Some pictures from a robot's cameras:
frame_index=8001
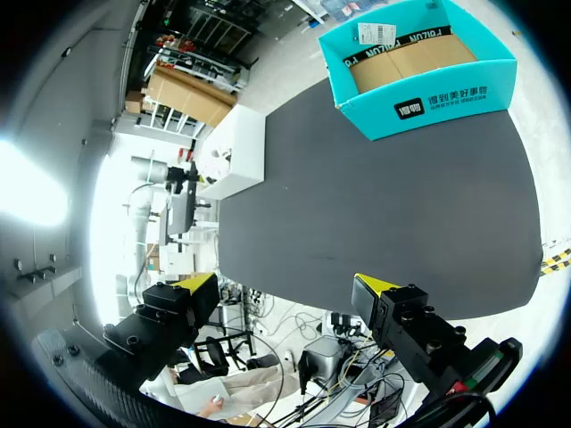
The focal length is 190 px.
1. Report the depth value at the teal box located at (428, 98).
8.6 inches
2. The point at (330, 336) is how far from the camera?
41.6 inches
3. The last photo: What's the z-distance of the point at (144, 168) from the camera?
23.1 inches
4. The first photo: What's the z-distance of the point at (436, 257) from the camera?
10.6 inches
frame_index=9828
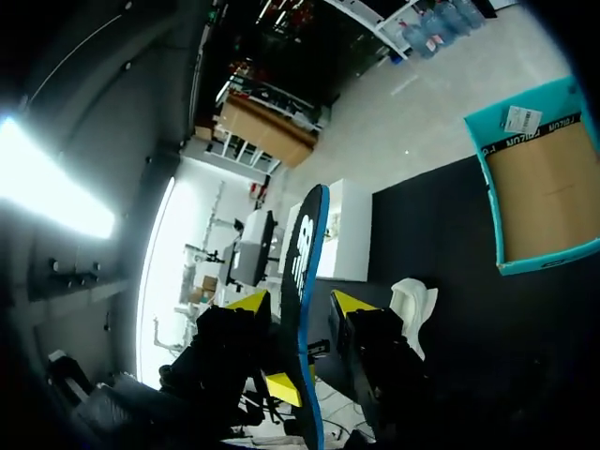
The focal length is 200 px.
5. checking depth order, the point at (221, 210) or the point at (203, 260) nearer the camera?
the point at (203, 260)
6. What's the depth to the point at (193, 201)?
168.2 inches
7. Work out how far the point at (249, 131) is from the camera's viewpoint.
127.1 inches
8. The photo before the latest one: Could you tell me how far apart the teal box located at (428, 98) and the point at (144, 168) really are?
35.6 inches
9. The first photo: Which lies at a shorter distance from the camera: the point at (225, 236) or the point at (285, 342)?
the point at (225, 236)
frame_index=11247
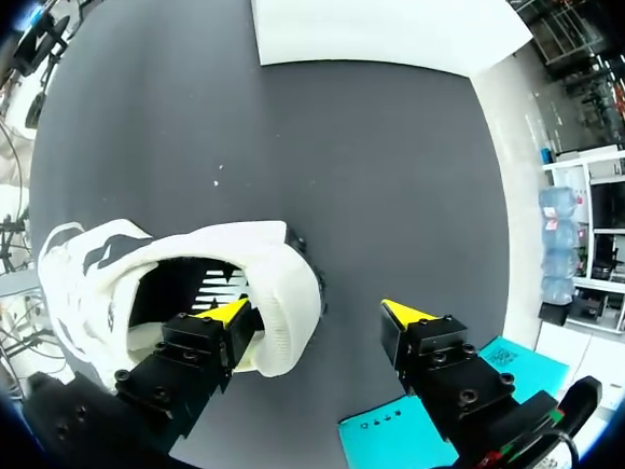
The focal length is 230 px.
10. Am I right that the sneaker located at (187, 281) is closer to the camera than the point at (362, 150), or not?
yes
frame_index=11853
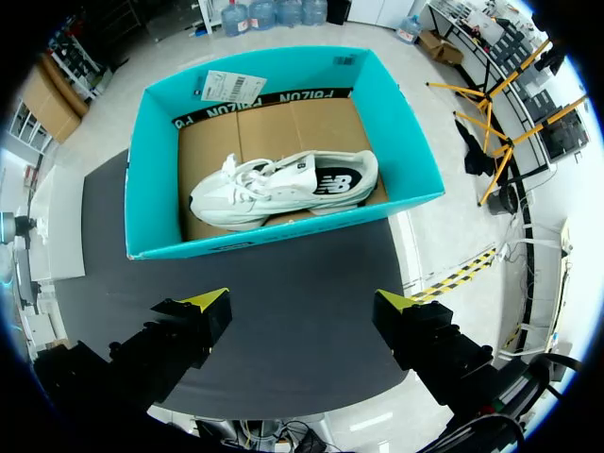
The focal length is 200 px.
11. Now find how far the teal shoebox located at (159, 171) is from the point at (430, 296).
59.9 inches
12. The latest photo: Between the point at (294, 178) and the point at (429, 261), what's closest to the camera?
the point at (294, 178)
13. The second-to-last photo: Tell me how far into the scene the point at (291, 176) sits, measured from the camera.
7.5 inches
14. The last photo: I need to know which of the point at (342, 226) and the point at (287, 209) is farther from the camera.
the point at (342, 226)
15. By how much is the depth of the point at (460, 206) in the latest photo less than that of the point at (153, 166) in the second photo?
102.8 inches
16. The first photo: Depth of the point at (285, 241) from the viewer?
22.6 inches
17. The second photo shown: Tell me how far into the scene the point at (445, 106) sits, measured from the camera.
44.9 inches
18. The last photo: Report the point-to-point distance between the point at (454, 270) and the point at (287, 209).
58.7 inches
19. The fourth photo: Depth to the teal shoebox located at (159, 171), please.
10.4 inches
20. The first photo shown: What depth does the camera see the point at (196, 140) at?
179.9 inches
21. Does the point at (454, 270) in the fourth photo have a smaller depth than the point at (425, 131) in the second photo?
yes
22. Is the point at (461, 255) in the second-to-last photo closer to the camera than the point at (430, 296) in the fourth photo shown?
yes
